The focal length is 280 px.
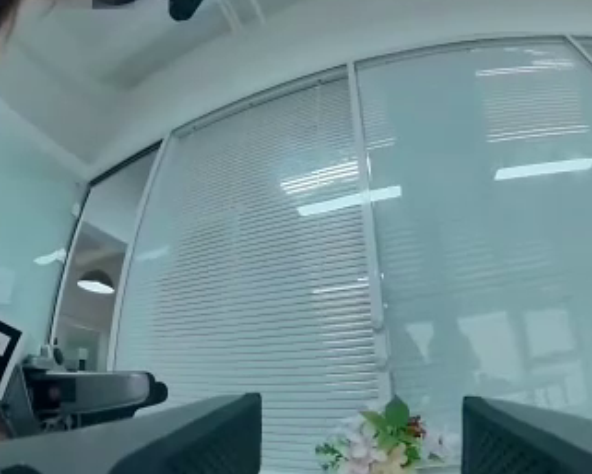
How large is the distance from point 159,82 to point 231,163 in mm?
1619

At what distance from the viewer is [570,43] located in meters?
0.770

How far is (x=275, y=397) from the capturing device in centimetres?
70.0

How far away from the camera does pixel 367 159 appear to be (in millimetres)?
913

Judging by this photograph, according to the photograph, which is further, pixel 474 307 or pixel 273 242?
pixel 273 242

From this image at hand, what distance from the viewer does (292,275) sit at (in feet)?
2.794

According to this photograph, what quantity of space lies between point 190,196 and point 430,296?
1.079 meters

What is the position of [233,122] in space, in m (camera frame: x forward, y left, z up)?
(1.410, 0.331, 0.583)

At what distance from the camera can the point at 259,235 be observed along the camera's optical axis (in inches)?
38.68

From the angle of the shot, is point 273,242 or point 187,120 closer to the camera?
point 273,242

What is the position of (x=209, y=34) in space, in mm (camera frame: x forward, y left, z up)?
(2131, 792, 1710)

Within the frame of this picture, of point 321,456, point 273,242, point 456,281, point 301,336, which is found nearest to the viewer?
point 321,456

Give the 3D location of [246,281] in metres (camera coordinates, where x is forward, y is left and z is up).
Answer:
(0.918, 0.166, -0.143)

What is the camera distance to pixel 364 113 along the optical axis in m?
1.030

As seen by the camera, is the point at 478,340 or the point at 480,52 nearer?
the point at 478,340

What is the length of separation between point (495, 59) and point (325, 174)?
906 mm

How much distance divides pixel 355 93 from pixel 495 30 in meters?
0.799

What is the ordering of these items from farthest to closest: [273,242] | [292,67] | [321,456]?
[292,67], [273,242], [321,456]

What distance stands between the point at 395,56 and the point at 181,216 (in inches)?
47.29

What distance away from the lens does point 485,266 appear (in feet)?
1.963

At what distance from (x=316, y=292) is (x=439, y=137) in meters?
0.658

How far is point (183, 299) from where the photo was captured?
1002mm

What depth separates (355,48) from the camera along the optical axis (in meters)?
1.255
